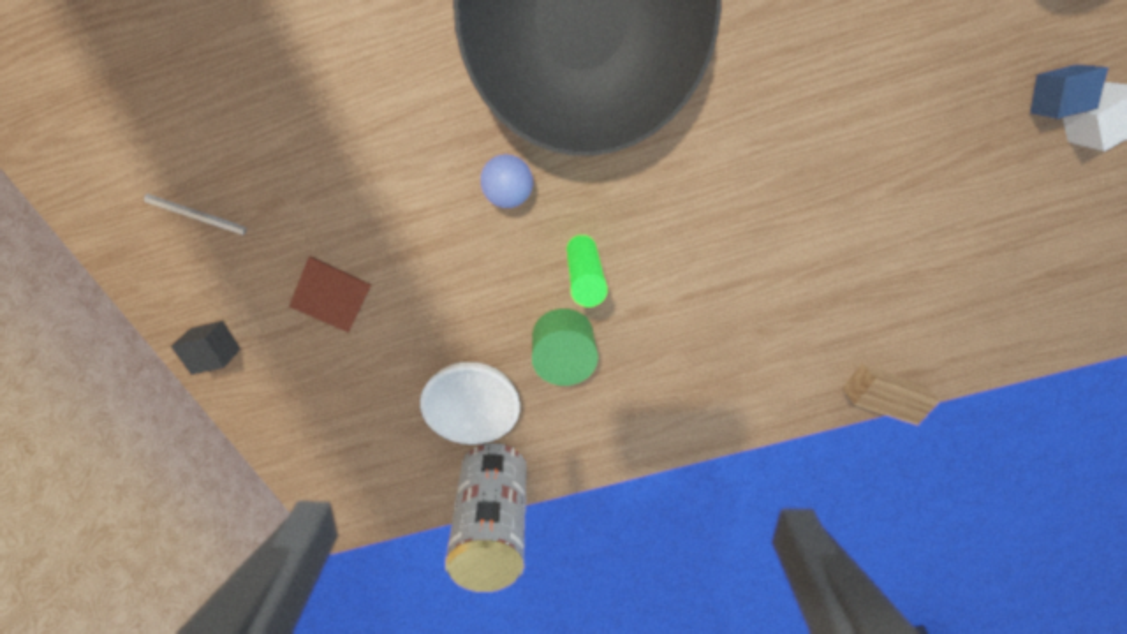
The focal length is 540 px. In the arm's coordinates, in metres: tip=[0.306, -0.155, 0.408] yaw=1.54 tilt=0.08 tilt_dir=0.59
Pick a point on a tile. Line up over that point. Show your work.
Tile: at (330, 294)
Spot straight below the gripper: (542, 135)
Error right in the picture ~ -0.177 m
Error up in the picture ~ -0.130 m
Picture right, in the arm's axes = (cos(yaw), sin(yaw)) = (cos(1.54), sin(1.54)) = (0.031, 1.000)
Picture up, in the arm's axes = (-sin(yaw), cos(yaw)) = (-1.000, 0.031)
Move = error right * picture right + error up * picture up = -0.177 * (0.031, 1.000) + (-0.130) * (-1.000, 0.031) = (0.125, -0.181) m
Goal = tip + move = (0.306, -0.155) + (0.125, -0.181) = (0.431, -0.336) m
Length of the move = sqrt(0.125**2 + (-0.181)**2) = 0.220 m
Lined up to begin with (within 0.02 m)? 0.220 >= 0.02, so no
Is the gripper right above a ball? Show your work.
Ball: at (506, 180)
Spot straight below the gripper: (542, 135)
Error right in the picture ~ -0.025 m
Error up in the picture ~ -0.024 m
Picture right, in the arm's axes = (cos(yaw), sin(yaw)) = (cos(1.54), sin(1.54)) = (0.031, 1.000)
Picture up, in the arm's axes = (-sin(yaw), cos(yaw)) = (-1.000, 0.031)
Move = error right * picture right + error up * picture up = -0.025 * (0.031, 1.000) + (-0.024) * (-1.000, 0.031) = (0.023, -0.026) m
Goal = tip + move = (0.306, -0.155) + (0.023, -0.026) = (0.329, -0.181) m
Length of the move = sqrt(0.023**2 + (-0.026)**2) = 0.035 m
Lined up (within 0.02 m)? 0.035 >= 0.02, so no
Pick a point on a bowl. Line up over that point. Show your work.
Bowl: at (585, 66)
Spot straight below the gripper: (542, 135)
Error right in the picture ~ 0.030 m
Error up in the picture ~ 0.047 m
Picture right, in the arm's axes = (cos(yaw), sin(yaw)) = (cos(1.54), sin(1.54)) = (0.031, 1.000)
Picture up, in the arm's axes = (-sin(yaw), cos(yaw)) = (-1.000, 0.031)
Move = error right * picture right + error up * picture up = 0.030 * (0.031, 1.000) + 0.047 * (-1.000, 0.031) = (-0.046, 0.031) m
Goal = tip + move = (0.306, -0.155) + (-0.046, 0.031) = (0.260, -0.124) m
Length of the move = sqrt((-0.046)**2 + 0.031**2) = 0.055 m
Lined up to begin with (within 0.02 m)? 0.055 >= 0.02, so no
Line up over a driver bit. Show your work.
Driver bit: at (194, 213)
Spot straight below the gripper: (542, 135)
Error right in the picture ~ -0.263 m
Error up in the picture ~ -0.059 m
Picture right, in the arm's axes = (cos(yaw), sin(yaw)) = (cos(1.54), sin(1.54)) = (0.031, 1.000)
Picture up, in the arm's axes = (-sin(yaw), cos(yaw)) = (-1.000, 0.031)
Move = error right * picture right + error up * picture up = -0.263 * (0.031, 1.000) + (-0.059) * (-1.000, 0.031) = (0.051, -0.265) m
Goal = tip + move = (0.306, -0.155) + (0.051, -0.265) = (0.357, -0.420) m
Length of the move = sqrt(0.051**2 + (-0.265)**2) = 0.270 m
Lined up to begin with (within 0.02 m)? 0.270 >= 0.02, so no
